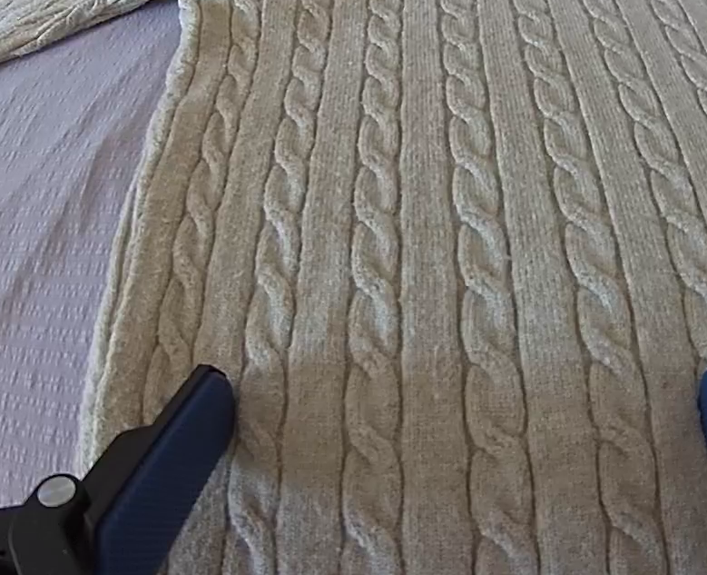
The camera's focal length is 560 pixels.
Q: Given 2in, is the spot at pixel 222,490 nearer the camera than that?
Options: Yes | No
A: No
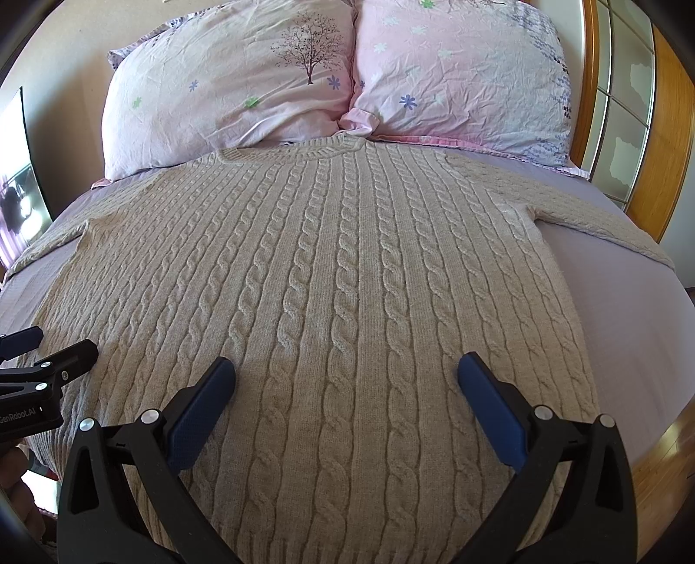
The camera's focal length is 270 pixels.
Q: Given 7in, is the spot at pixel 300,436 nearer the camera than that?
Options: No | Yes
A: Yes
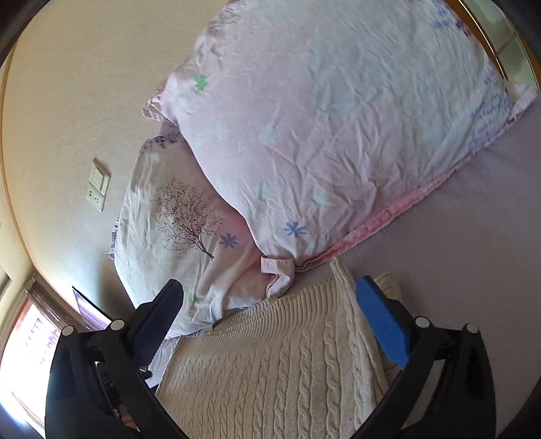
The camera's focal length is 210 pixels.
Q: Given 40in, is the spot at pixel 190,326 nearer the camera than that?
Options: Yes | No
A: Yes
